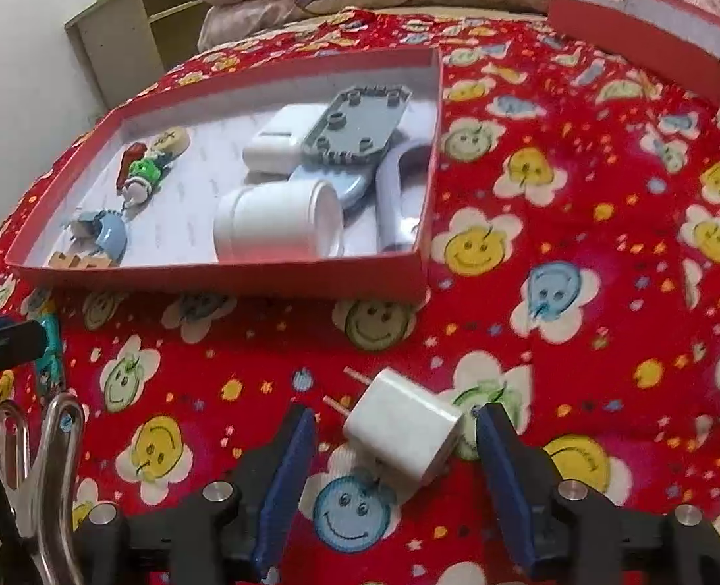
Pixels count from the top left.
[request] Ranking pixel (497, 535) and pixel (565, 528) by distance from the camera, which comes out farther?
[reply] Pixel (497, 535)
[request] how much deeper in the frame is pixel (541, 3) than pixel (116, 514)
[reply] 46.0 cm
[request] Which is nearest the camera out of pixel (334, 122) and pixel (256, 82)?
[reply] Pixel (334, 122)
[request] how far apart pixel (541, 3) and pixel (565, 528)
[reply] 77.2 cm
[request] Pixel (342, 389) is how far from the camera?
[reply] 14.6 cm
[request] How far off is pixel (497, 535) from pixel (334, 122)?
[reply] 19.9 cm
